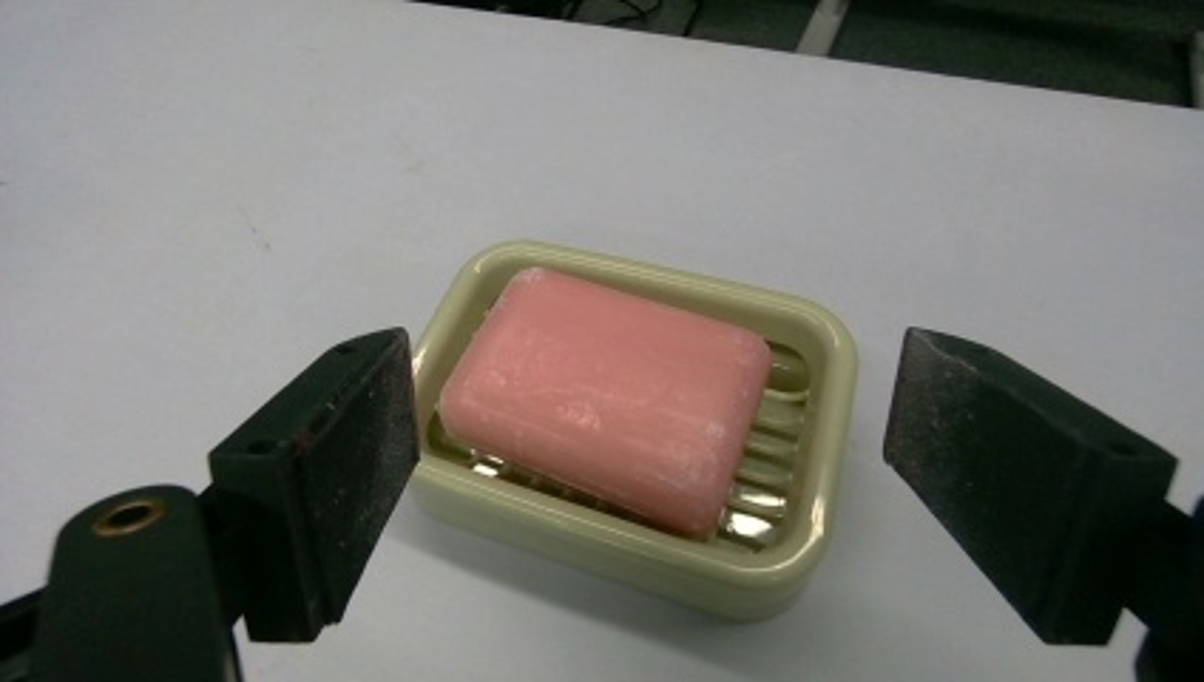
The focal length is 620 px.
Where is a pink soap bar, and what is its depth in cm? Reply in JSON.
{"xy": [603, 387], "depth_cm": 15.4}
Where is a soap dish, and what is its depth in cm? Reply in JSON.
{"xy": [736, 572], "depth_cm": 14.1}
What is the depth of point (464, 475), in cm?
15.9
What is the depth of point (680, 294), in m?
0.187
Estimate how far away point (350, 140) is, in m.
0.290
